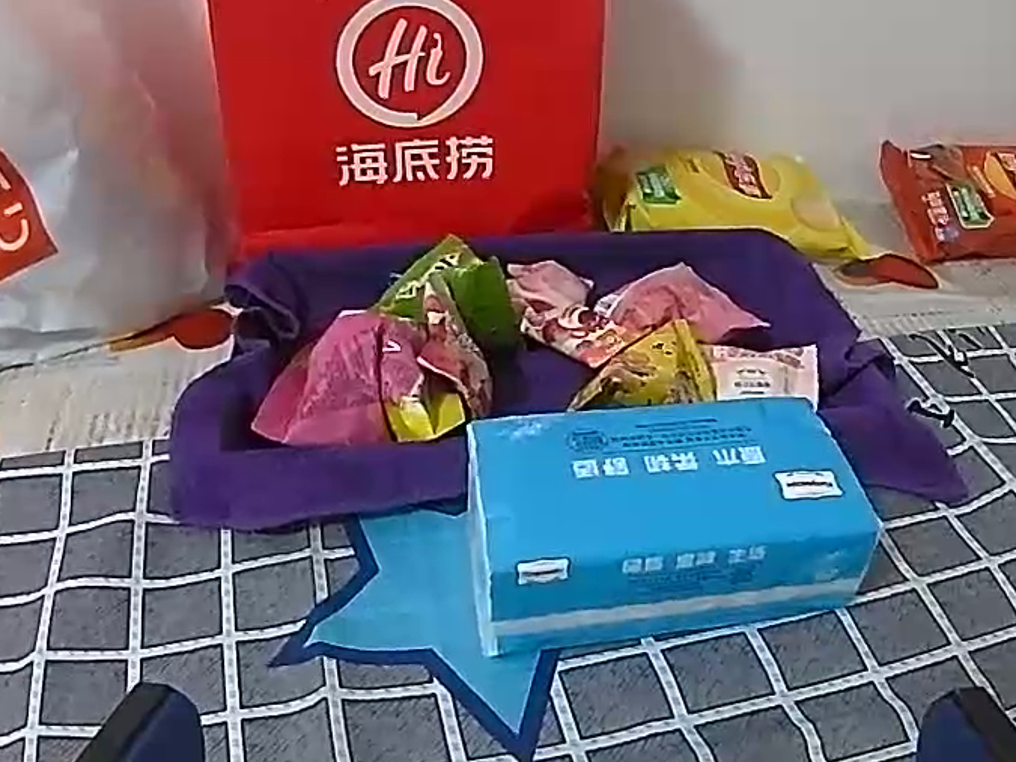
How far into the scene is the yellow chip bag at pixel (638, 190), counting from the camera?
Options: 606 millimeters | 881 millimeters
606 millimeters
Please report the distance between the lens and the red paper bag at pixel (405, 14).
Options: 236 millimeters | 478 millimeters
478 millimeters
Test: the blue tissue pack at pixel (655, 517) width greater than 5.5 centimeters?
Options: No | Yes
Yes
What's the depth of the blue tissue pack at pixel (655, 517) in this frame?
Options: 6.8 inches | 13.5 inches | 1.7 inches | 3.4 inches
13.5 inches
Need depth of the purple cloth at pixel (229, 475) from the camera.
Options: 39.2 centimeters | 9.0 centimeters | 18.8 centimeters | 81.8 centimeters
39.2 centimeters
